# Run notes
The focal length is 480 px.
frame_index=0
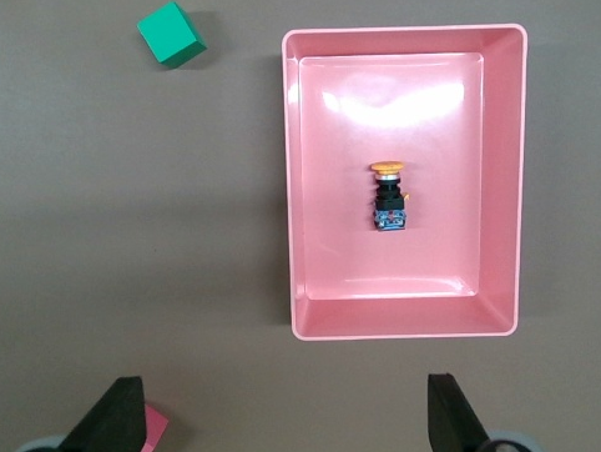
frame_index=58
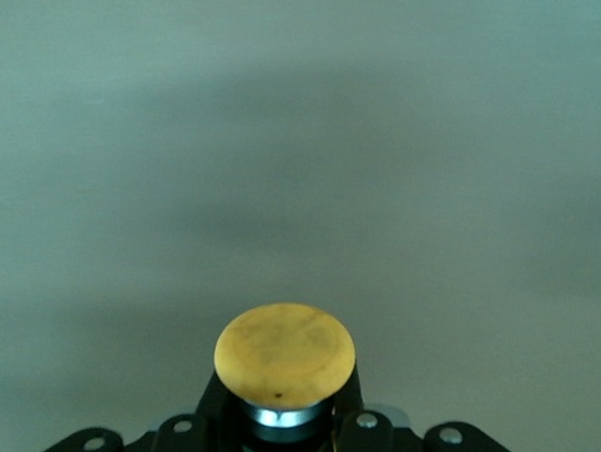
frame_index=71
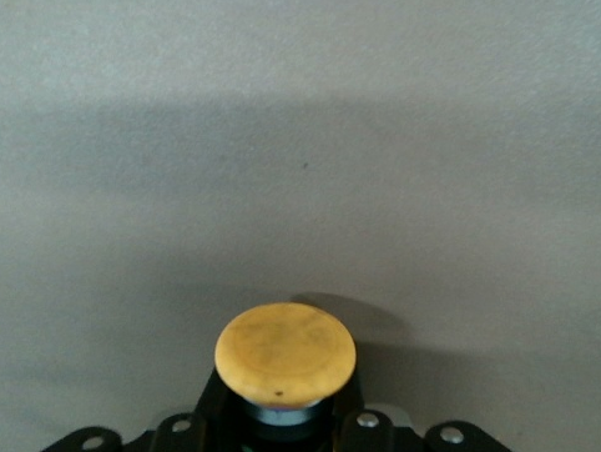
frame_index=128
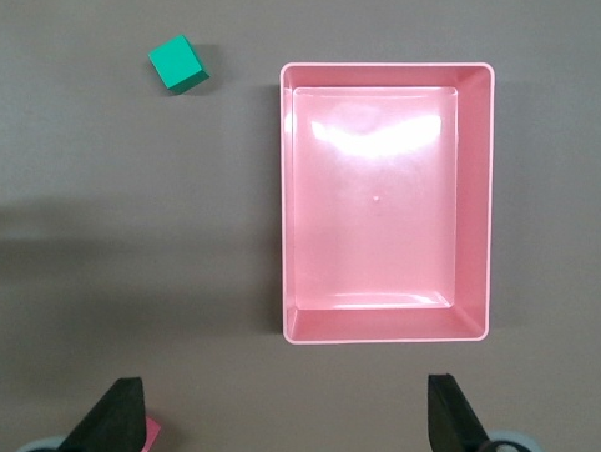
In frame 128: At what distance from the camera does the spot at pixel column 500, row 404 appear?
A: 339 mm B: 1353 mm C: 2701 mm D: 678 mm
D
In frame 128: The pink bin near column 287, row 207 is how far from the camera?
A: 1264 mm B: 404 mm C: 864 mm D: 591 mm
D
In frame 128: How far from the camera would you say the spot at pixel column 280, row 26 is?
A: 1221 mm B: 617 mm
B
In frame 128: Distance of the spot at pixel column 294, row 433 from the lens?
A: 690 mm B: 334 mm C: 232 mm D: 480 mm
A
